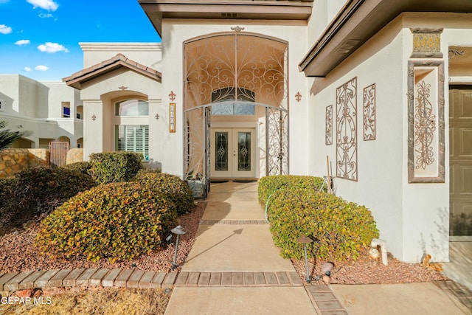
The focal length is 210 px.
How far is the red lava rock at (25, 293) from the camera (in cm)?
251.4
